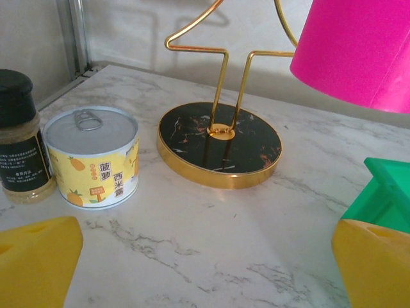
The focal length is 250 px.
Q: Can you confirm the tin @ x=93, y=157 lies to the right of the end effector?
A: no
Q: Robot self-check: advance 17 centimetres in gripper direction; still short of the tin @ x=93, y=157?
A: no
